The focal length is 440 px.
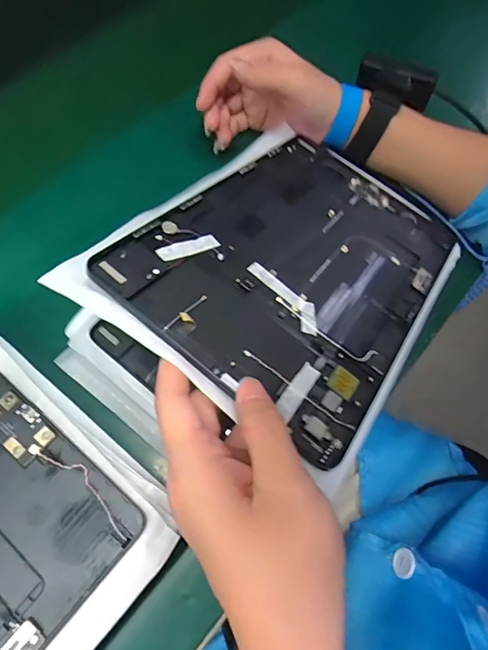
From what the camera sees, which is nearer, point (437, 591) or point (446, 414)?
point (437, 591)

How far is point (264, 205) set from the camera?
1.036ft

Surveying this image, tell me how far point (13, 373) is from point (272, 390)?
5.60 inches

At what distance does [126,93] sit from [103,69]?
6.3 centimetres

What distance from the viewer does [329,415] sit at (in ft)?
0.76

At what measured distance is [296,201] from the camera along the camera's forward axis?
33.6 cm

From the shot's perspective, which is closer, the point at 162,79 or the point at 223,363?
the point at 223,363

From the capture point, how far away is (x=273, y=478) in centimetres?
17.9

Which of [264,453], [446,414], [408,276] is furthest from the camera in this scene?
[446,414]

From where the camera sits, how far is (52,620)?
0.19 meters

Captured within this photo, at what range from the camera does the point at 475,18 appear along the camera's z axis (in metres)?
0.40

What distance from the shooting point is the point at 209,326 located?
0.24 metres

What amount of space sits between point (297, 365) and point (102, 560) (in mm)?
136

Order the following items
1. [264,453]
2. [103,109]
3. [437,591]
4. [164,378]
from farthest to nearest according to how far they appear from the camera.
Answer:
[103,109], [437,591], [164,378], [264,453]

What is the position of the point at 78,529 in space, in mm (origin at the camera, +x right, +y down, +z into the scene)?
(-78, 97, 206)

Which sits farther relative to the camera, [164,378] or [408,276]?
[408,276]

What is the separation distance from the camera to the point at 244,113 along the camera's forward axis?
412mm

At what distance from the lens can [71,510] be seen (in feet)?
0.69

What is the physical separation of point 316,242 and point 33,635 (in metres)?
0.28

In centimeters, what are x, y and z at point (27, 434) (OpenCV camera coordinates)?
(-10.9, 5.6, 22.0)

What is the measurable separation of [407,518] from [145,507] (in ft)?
0.80

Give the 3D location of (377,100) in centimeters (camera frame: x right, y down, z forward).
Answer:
(11.9, -20.0, 38.8)

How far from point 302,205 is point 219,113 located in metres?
0.12
